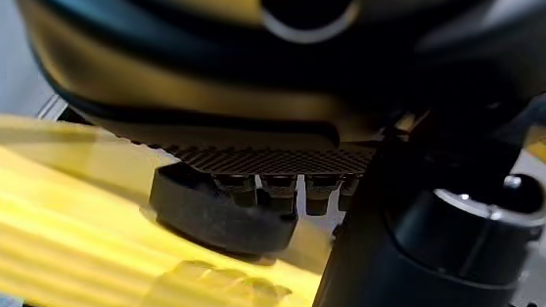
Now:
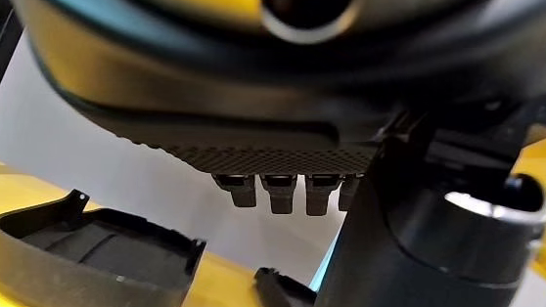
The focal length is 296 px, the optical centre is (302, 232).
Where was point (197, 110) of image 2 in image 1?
on the gripper
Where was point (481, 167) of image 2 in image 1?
on the gripper
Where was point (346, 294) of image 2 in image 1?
on the gripper
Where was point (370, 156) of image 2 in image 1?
on the gripper
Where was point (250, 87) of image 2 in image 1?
on the gripper
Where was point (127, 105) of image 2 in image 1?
on the gripper
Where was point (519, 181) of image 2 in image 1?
on the gripper
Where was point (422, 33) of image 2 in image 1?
on the gripper
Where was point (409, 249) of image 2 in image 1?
on the gripper
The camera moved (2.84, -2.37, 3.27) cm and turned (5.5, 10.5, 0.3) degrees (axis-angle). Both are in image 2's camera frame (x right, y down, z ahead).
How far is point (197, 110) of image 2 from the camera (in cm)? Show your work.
In image 1: it moves with the camera, so can't triangulate
Depth ≈ 5.6 cm
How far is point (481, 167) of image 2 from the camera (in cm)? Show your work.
In image 1: it moves with the camera, so can't triangulate
Depth ≈ 5.9 cm
